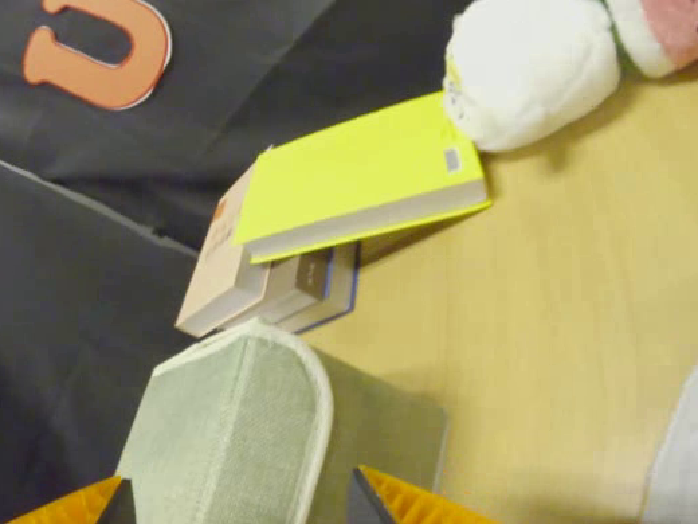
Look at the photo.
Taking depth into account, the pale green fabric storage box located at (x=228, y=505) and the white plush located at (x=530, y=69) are 369 mm apart.
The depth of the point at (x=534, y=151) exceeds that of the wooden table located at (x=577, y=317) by 110 mm.
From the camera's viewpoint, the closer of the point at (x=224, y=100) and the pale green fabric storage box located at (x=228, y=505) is the pale green fabric storage box located at (x=228, y=505).
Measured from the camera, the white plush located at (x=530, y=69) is 274 mm away.
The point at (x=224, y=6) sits 487 mm from the camera.
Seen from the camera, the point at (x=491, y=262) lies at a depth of 351 mm.
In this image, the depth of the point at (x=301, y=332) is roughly 507 mm.
